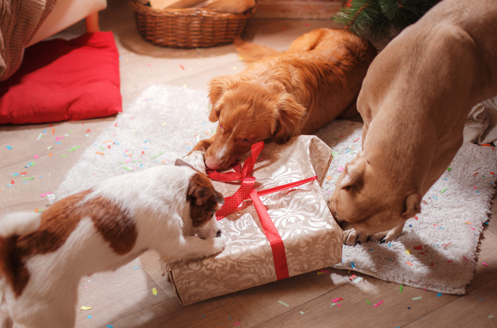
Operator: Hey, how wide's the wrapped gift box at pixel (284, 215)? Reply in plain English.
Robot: Probably around 28.7cm.
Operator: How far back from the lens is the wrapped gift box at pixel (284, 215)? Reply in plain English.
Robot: I'd say 96.2cm.
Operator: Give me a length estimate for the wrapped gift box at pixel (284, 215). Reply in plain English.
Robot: 44.0cm end to end.
